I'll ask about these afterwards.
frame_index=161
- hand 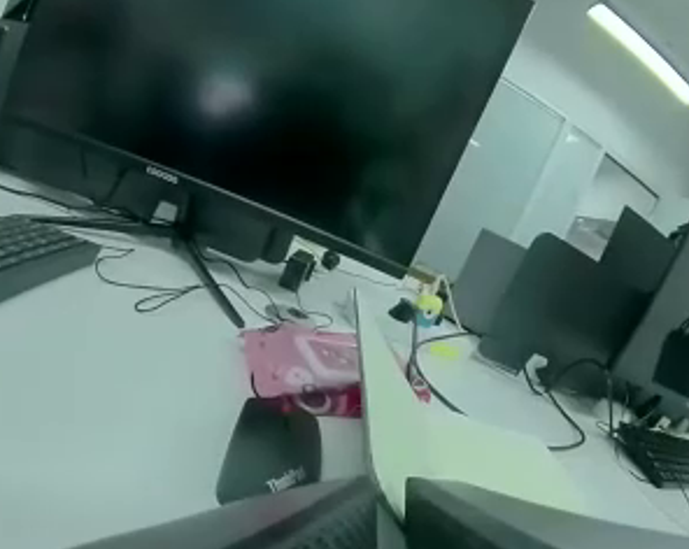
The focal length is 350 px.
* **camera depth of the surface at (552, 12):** 103.3 inches
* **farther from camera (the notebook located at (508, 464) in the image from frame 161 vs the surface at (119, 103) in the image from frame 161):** the surface at (119, 103) in the image from frame 161
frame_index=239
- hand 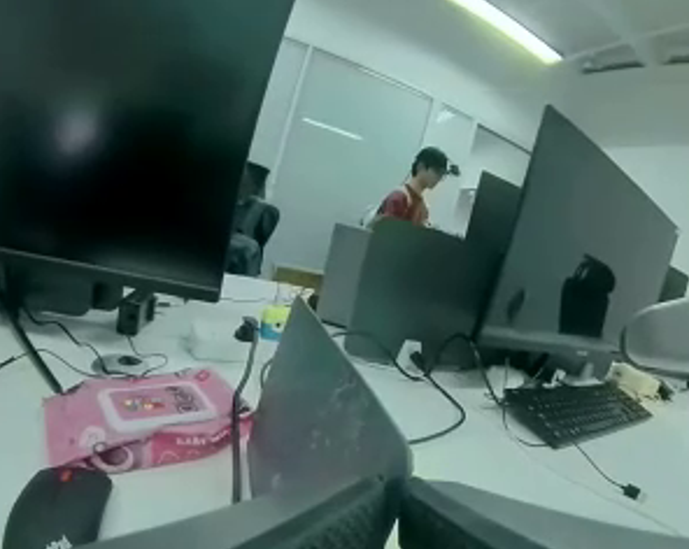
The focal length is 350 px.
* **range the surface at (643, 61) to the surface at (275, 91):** 153.9 inches
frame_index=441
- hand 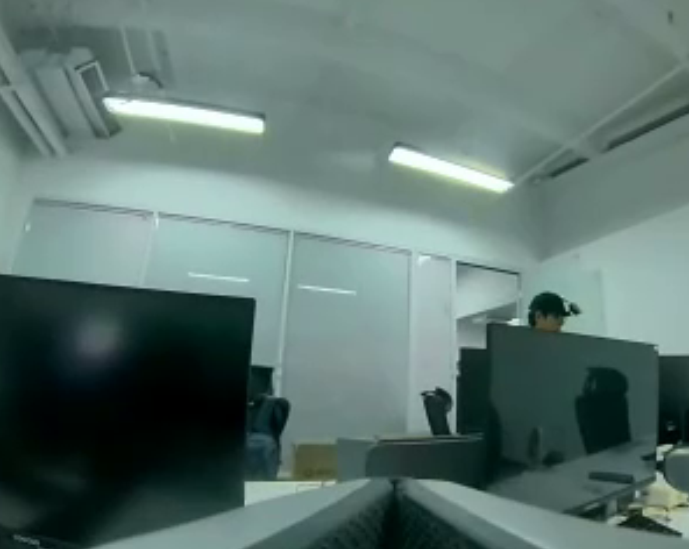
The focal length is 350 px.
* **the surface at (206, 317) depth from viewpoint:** 17.7 inches
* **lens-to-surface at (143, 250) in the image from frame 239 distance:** 14.0 inches
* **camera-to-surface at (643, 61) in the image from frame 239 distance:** 110.5 inches
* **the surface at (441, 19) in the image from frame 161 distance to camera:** 13.1 inches
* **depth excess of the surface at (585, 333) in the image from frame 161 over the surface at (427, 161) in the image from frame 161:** 6.9 inches
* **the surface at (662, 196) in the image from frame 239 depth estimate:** 99.6 inches
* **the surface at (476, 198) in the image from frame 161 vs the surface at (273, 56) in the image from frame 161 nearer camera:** the surface at (273, 56) in the image from frame 161
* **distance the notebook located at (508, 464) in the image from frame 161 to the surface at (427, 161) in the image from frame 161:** 12.5 inches
